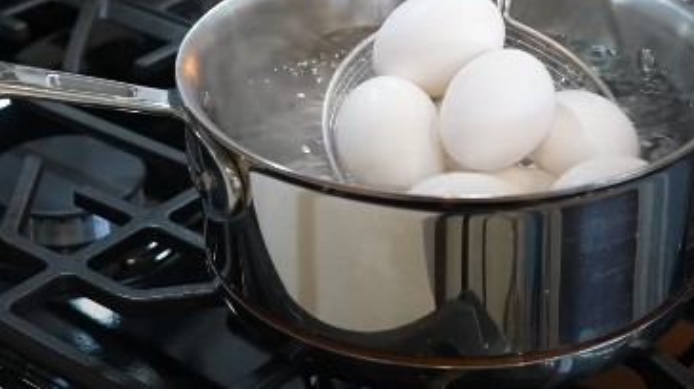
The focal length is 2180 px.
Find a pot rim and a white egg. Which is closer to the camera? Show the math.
Pot rim: at (435, 201), depth ~ 79.5 cm
White egg: at (437, 37), depth ~ 92.3 cm
Depths: 79.5 < 92.3
Answer: pot rim
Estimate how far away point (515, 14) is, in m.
1.00
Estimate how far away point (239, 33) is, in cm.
94.3
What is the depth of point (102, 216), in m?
0.97
